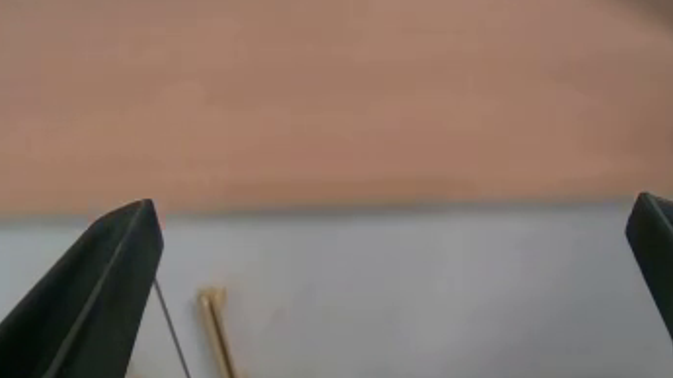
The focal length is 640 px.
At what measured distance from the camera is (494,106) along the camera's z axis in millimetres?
397

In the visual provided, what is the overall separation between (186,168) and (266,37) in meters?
0.165

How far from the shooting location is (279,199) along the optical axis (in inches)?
13.33

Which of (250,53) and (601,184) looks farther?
(250,53)

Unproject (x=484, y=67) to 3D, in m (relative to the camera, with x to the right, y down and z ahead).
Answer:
(0.101, -0.082, 0.437)

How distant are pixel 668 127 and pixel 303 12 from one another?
28.4cm

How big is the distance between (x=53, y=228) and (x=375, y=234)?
0.181 m

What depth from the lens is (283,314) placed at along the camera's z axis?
421 millimetres

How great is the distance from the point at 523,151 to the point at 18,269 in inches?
12.07

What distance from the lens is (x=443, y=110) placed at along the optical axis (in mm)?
395

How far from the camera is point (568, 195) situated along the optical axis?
337 millimetres

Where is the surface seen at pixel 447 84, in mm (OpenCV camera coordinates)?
(72, -67, 419)

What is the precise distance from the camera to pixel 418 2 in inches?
20.84

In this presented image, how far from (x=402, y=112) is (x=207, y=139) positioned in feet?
0.388

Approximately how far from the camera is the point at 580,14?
0.504m

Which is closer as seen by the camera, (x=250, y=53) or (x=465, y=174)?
(x=465, y=174)

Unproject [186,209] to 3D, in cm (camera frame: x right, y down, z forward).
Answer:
(-8.0, 1.2, 34.1)

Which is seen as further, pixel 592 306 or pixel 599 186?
pixel 592 306

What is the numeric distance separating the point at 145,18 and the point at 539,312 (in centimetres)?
37.6

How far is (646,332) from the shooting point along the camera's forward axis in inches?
17.58

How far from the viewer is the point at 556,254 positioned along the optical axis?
1.270ft
